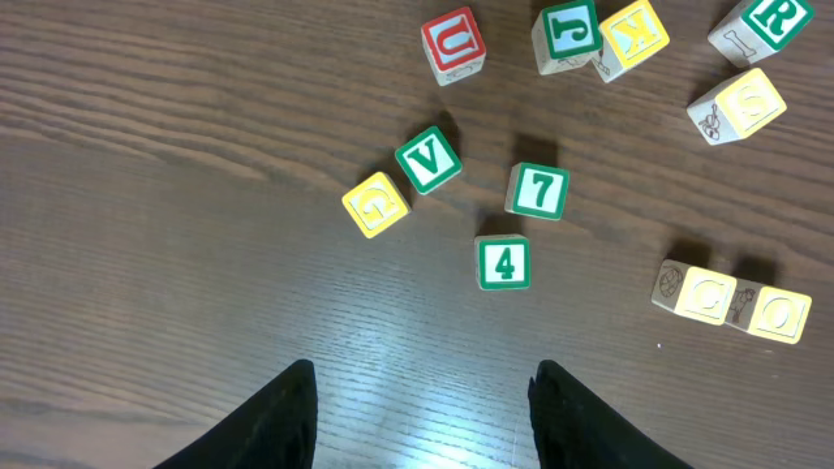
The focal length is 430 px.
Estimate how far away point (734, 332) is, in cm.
27.8
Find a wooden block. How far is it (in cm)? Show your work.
Pixel: (452, 43)
Edge pixels: (428, 56), (480, 35)
Apparent size = sqrt((480 - 428)^2 + (56 - 35)^2) = 56 px
Actual size ≈ 3.2 cm
Depth = focal length * actual size / apparent size = 430 * 3.2 / 56 = 24.6 cm
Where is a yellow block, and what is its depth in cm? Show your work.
Pixel: (751, 103)
Edge pixels: (728, 118), (773, 86)
Apparent size = sqrt((773 - 728)^2 + (118 - 86)^2) = 55 px
Actual size ≈ 2.9 cm
Depth = focal length * actual size / apparent size = 430 * 2.9 / 55 = 22.7 cm
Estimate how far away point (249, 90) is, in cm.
28.3
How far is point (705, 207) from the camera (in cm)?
27.3
